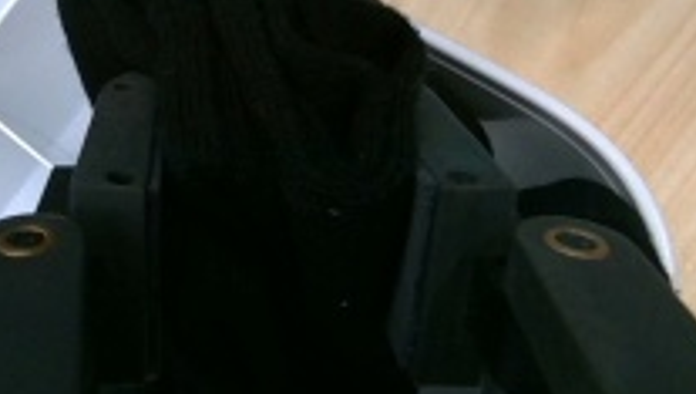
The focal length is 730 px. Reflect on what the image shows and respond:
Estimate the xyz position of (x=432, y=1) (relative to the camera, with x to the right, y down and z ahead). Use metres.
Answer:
(0.024, -0.057, 0.218)

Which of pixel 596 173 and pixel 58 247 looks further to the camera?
pixel 596 173

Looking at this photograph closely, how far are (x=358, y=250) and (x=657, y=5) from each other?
161 mm

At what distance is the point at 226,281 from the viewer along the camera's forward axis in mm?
84

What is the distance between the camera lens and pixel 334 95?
0.086 metres

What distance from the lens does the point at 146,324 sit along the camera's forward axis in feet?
0.255

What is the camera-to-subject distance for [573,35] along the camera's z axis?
21.1 centimetres

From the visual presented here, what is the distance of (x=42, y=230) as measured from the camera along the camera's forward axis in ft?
0.223

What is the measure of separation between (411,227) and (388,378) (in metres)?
0.020

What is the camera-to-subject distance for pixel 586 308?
68 millimetres

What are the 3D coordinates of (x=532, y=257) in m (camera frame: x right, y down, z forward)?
(0.017, 0.005, 0.074)

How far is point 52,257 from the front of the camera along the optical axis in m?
0.065

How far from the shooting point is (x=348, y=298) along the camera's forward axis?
8.6 cm

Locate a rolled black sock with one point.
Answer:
(257, 146)

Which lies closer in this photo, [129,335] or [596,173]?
[129,335]

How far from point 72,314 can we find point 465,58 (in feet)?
0.290

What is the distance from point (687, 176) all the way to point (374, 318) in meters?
0.138

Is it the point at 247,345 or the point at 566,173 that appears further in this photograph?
the point at 566,173
